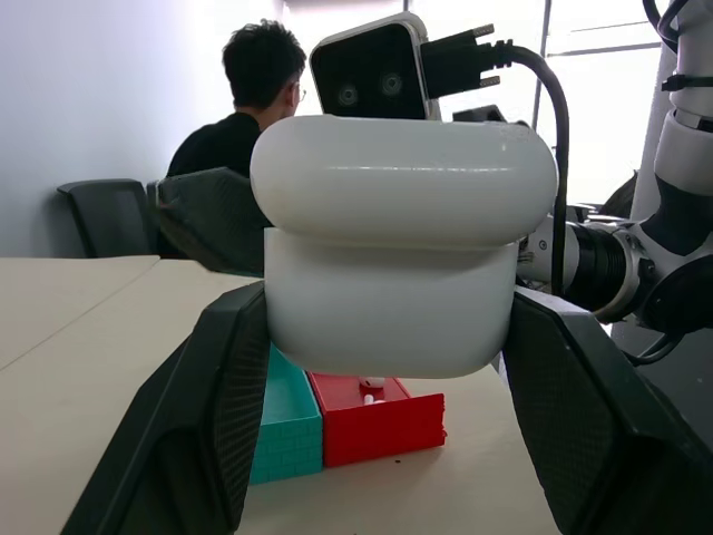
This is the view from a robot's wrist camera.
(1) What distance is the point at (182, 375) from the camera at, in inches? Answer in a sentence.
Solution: The point at (182, 375) has a depth from the camera of 2.5 inches.
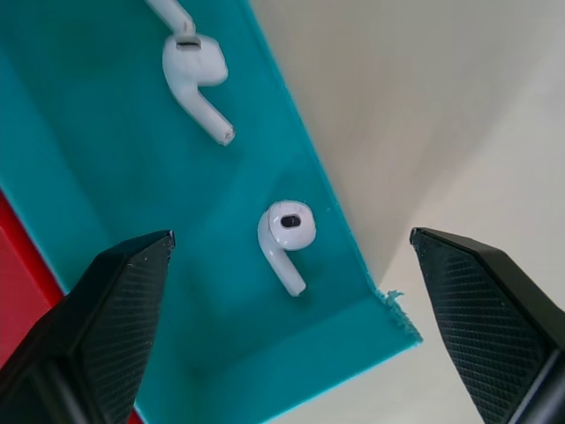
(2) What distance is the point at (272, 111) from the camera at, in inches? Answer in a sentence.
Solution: The point at (272, 111) has a depth from the camera of 5.0 inches.
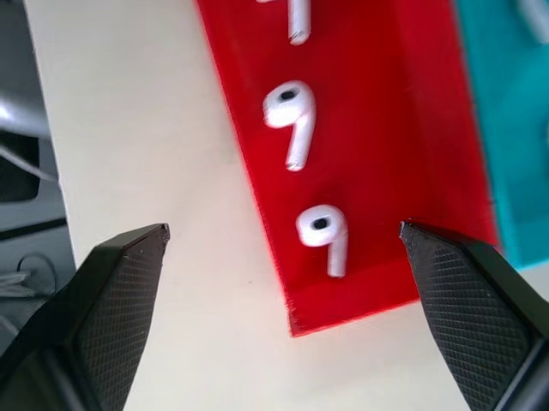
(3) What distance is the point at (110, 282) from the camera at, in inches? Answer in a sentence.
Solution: The point at (110, 282) has a depth from the camera of 2.6 inches.
